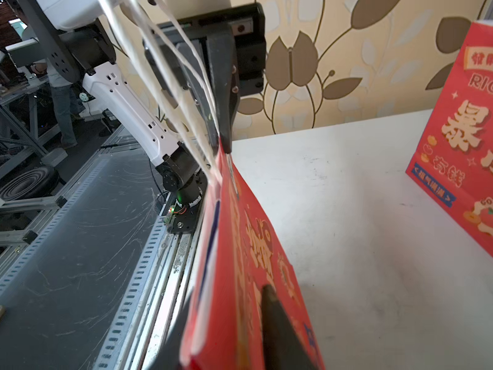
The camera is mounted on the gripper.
tool tip to the red paper bag seen at <466, 163>, distance please
In millimetres, please. Format: JSON -> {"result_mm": 439}
